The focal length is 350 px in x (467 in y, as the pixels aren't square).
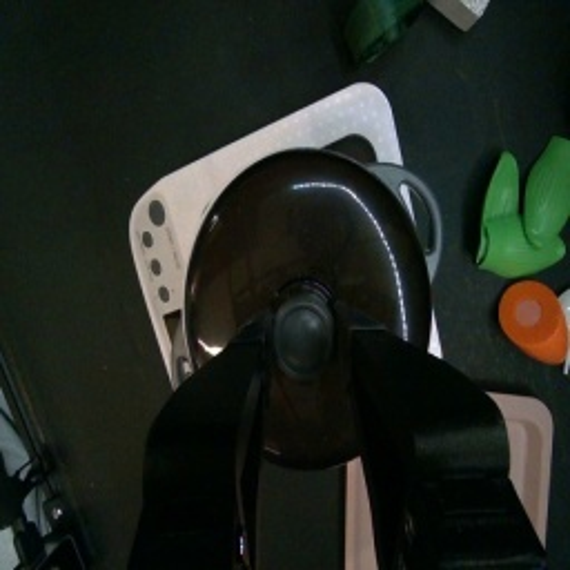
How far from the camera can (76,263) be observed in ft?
0.90

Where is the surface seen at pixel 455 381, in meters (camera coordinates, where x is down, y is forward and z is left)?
(0.018, 0.083, -0.040)

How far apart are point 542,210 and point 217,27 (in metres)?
0.25

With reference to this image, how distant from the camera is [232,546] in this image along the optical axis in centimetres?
6.5

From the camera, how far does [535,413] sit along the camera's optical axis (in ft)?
0.86

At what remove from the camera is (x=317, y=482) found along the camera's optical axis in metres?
0.29

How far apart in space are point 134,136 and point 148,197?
0.05 metres

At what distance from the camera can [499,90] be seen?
24.9 cm

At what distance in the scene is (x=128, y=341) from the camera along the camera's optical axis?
11.00 inches

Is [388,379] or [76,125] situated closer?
[388,379]

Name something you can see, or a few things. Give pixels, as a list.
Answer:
- dark lid [315, 312]

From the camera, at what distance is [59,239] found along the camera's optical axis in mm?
272

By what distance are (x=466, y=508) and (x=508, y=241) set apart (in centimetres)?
22.0

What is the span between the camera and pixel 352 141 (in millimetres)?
222

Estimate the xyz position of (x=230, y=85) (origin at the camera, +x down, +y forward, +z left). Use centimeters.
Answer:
(-10.8, 25.5, 4.1)

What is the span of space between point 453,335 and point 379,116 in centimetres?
14.0
